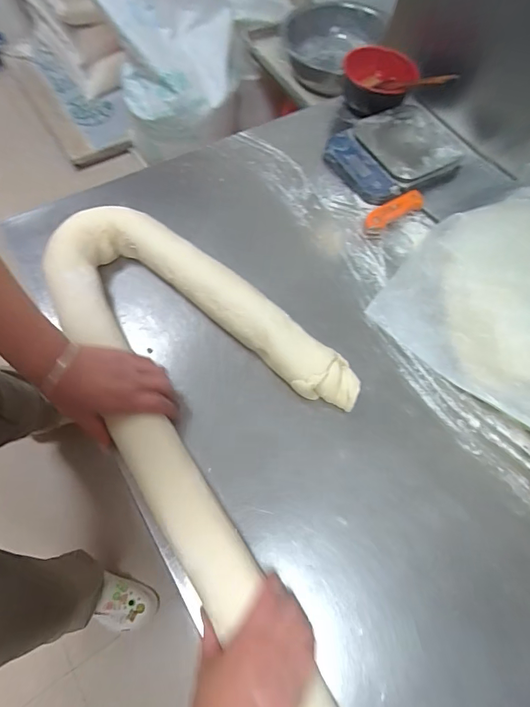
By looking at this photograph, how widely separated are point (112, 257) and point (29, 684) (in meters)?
1.019

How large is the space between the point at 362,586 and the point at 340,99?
0.787 meters

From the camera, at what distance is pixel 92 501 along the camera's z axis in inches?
43.81

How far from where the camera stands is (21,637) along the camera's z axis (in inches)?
20.59

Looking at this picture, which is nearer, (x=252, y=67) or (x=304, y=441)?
(x=304, y=441)

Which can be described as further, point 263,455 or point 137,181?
point 137,181

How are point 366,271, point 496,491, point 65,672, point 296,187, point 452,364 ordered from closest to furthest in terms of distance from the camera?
1. point 496,491
2. point 452,364
3. point 366,271
4. point 296,187
5. point 65,672

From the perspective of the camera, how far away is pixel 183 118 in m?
1.237

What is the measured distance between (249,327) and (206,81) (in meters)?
1.047

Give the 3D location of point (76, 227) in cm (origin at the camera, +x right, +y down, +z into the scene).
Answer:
(-24.1, -16.1, 52.5)

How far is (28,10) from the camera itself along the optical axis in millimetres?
1864

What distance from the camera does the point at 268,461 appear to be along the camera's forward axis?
1.587ft

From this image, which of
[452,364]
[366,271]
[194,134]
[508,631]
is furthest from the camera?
[194,134]

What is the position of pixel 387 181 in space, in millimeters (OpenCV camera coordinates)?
(196, -274, 654)

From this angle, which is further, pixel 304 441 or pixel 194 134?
pixel 194 134

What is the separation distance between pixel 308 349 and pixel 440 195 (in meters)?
0.404

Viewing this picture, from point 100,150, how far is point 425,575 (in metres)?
1.821

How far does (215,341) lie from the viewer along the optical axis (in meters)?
0.533

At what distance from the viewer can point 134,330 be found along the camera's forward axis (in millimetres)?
534

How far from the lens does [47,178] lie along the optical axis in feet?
5.770

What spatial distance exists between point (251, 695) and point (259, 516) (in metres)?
0.157

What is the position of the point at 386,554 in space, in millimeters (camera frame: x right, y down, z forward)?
(131, 215, 438)

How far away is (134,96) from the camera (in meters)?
1.321
